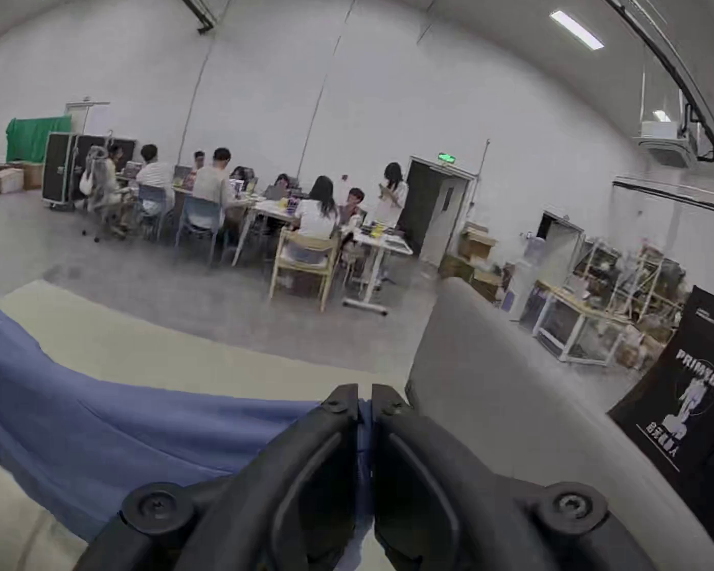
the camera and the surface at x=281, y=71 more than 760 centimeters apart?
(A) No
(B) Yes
(A)
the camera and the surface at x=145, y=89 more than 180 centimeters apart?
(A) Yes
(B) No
(A)
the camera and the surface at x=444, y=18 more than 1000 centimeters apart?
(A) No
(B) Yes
(A)
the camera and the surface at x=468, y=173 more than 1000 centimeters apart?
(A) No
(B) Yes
(A)
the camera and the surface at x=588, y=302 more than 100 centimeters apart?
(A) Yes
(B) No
(A)
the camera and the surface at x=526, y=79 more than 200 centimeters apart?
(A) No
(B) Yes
(B)
